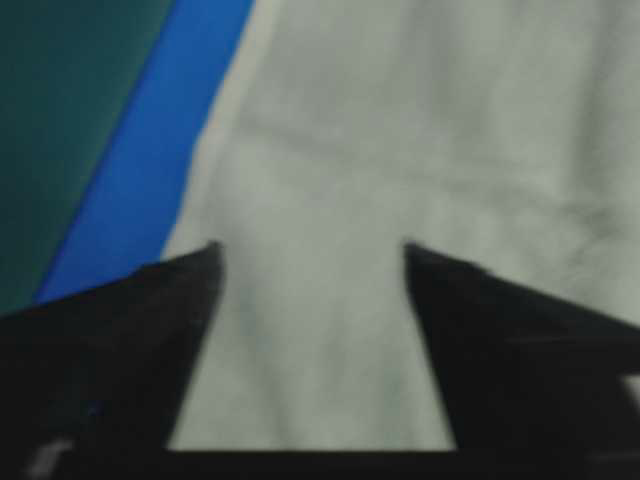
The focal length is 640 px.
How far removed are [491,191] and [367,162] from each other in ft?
0.210

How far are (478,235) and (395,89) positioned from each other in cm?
9.6

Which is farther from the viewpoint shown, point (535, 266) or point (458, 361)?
point (535, 266)

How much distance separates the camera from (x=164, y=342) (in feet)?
0.401

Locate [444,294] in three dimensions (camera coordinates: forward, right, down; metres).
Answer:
(0.129, 0.028, 0.012)

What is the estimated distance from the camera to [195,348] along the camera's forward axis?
14.1 centimetres

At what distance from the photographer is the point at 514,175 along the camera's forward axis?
313 millimetres

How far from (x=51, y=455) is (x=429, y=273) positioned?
8.5 cm

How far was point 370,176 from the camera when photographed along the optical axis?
32.7 centimetres

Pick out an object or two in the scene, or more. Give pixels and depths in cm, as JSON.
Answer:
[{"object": "towel", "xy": [420, 130], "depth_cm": 33.2}]

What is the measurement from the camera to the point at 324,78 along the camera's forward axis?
14.02 inches

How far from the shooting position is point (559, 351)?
92 millimetres

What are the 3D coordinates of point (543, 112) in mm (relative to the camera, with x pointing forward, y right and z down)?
(324, 120, -63)

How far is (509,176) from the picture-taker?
12.33 inches

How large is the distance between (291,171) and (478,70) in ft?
0.374

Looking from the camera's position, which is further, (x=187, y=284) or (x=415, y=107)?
(x=415, y=107)

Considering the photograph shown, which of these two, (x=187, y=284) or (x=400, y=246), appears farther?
(x=400, y=246)

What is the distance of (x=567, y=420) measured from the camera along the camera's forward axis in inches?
3.49
